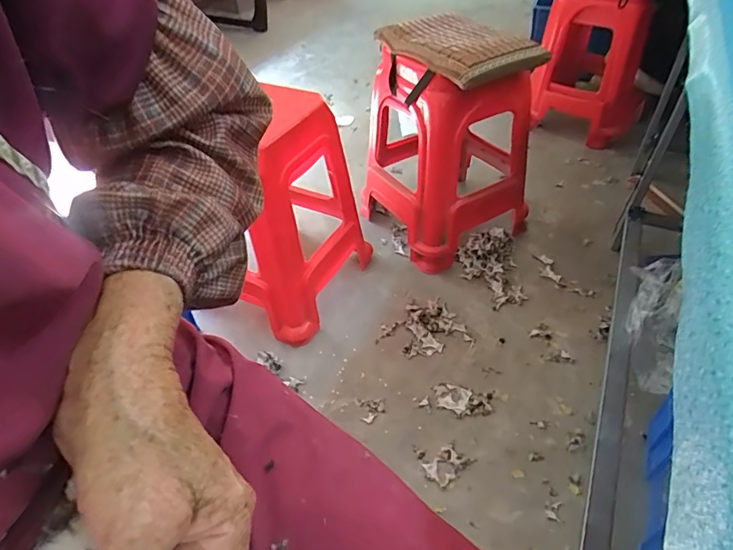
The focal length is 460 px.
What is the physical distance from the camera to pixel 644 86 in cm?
168.6

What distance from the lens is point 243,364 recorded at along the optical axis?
13.67 inches

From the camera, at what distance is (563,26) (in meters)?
1.798

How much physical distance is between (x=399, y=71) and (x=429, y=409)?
0.808 meters

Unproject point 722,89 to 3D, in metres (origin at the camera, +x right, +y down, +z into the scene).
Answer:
(0.257, -0.134, 0.333)

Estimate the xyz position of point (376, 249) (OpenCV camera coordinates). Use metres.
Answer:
(0.030, -0.079, 1.421)

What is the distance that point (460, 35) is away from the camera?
3.503 ft

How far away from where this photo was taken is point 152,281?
22.1 cm

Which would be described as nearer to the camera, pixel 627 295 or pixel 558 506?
pixel 558 506

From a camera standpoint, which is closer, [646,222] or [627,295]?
[627,295]

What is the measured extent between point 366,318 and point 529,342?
1.332 ft

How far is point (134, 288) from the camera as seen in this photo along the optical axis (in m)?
0.215

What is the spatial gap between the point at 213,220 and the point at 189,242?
0.017m

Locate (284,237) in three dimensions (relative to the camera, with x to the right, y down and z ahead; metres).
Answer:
(-0.183, -0.083, 1.034)

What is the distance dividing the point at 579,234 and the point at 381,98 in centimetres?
71.1

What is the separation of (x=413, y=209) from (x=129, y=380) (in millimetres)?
1148

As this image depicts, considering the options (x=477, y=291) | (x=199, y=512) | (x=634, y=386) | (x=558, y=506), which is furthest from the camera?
(x=477, y=291)

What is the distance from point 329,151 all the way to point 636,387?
855mm

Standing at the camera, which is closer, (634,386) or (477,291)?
(634,386)

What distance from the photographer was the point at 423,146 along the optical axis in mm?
1217

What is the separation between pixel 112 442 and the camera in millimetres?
171

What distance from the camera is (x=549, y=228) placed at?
143.0cm

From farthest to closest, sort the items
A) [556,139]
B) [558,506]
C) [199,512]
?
1. [556,139]
2. [558,506]
3. [199,512]
